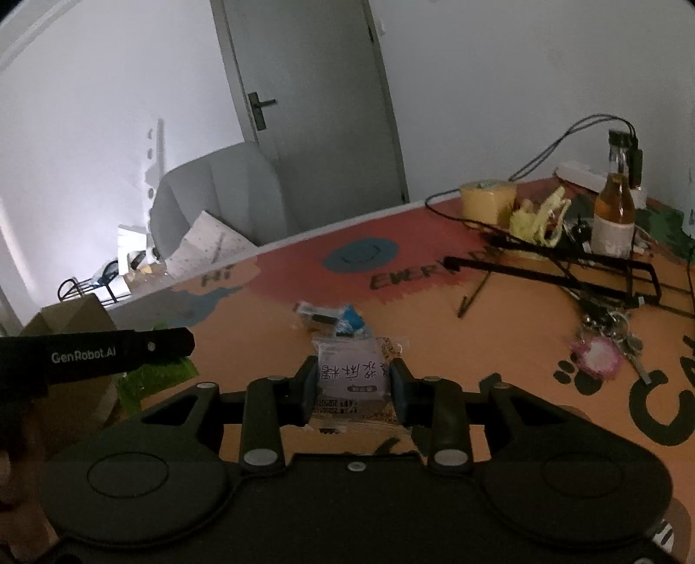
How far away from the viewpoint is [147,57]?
4.028 ft

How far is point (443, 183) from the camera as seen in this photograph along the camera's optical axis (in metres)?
1.457

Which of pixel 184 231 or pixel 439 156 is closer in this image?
pixel 184 231

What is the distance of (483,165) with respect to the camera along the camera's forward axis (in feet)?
3.496

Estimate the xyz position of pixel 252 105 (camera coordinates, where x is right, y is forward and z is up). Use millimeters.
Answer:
(-590, 1558, 1017)

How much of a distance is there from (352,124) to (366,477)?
1.962 meters

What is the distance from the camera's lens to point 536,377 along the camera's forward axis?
200 millimetres

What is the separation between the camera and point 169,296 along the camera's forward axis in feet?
1.453

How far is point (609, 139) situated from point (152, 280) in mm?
1946

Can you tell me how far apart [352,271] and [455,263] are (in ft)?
0.397

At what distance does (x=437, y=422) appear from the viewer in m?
0.071

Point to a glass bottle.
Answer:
(615, 208)

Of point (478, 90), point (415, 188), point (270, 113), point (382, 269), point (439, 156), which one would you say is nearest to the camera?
point (382, 269)

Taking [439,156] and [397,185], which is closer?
[439,156]

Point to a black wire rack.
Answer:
[608,269]

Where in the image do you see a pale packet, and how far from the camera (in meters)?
[352,373], 0.121 meters

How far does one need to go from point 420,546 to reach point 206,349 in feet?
1.063

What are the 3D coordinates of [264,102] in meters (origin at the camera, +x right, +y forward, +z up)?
(-0.519, 1.567, 1.037)

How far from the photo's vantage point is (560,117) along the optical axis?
0.602 m

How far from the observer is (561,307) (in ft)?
0.822
